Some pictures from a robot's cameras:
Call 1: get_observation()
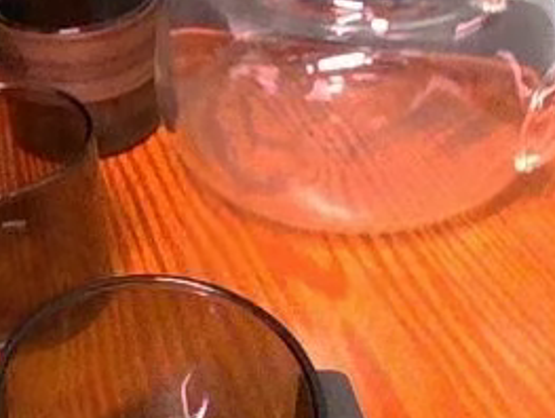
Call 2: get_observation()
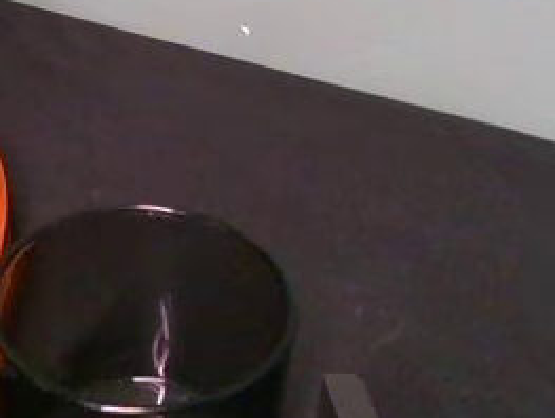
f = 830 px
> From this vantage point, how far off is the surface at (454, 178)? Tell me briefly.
Approximately 346 mm.
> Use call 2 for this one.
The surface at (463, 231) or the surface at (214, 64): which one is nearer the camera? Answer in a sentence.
The surface at (463, 231) is closer to the camera.
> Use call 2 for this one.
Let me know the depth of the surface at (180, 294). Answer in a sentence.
It's 211 mm away.
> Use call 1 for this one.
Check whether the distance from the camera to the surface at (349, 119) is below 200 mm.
No
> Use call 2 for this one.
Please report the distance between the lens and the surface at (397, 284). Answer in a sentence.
The camera is 288 mm from the surface at (397, 284).
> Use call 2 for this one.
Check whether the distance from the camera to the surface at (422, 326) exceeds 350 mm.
No
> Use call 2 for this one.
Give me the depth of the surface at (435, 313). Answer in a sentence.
I'd estimate 278 mm.
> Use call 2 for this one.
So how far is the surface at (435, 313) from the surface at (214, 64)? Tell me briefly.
About 191 mm, straight-line.
